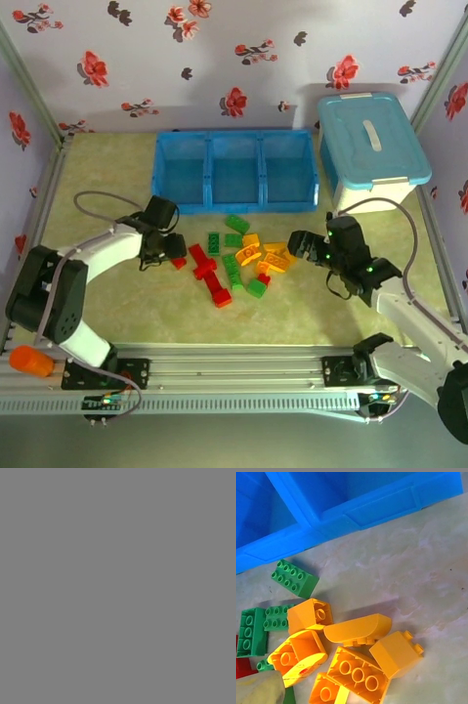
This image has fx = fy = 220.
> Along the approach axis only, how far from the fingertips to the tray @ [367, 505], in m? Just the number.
0.160
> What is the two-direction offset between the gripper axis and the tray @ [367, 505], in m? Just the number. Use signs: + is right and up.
[-0.014, +0.061]
